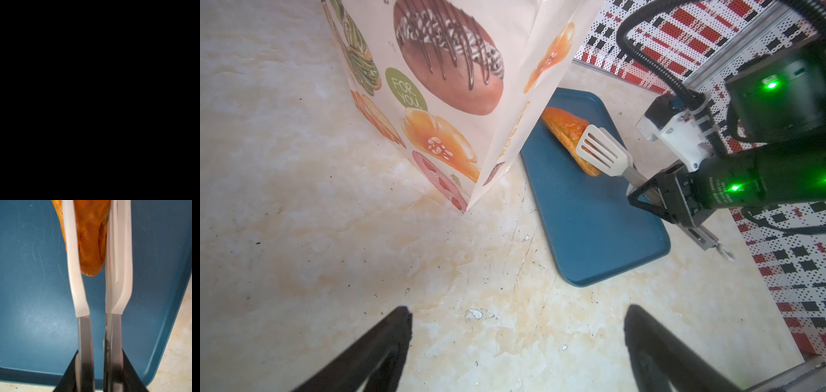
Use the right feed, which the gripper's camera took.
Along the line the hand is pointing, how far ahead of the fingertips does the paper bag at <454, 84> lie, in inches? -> 3.9in.
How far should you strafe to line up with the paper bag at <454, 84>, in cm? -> 4.0cm to the left.
